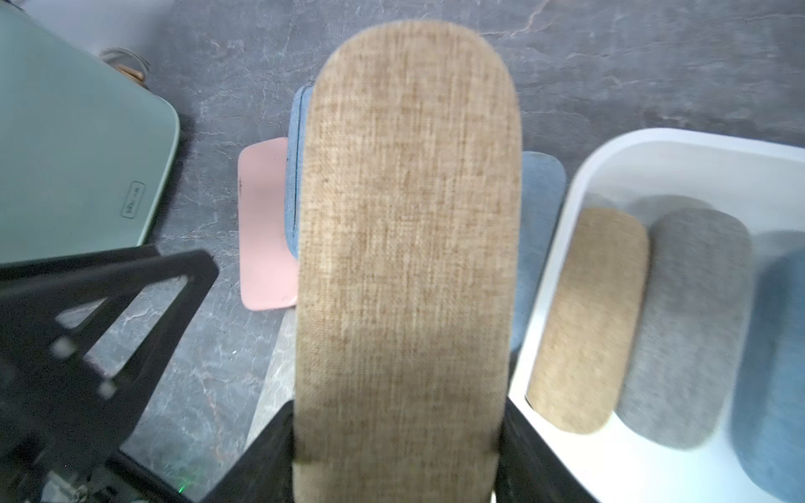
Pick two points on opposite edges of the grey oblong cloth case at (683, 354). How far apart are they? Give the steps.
Physical size ≈ 15.6 cm
Opposite edges: (665, 445), (712, 210)
Size in the image = √((712 − 665)² + (445 − 210)²) = 240 px
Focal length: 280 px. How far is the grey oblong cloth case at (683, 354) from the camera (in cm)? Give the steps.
Distance = focal length × physical size / size in the image = 280 × 15.6 / 240 = 18.2 cm
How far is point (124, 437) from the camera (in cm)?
11.1
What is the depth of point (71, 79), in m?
0.25
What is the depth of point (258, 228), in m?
0.28
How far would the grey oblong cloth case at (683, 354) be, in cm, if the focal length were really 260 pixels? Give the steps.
Distance = focal length × physical size / size in the image = 260 × 15.6 / 240 = 16.9 cm
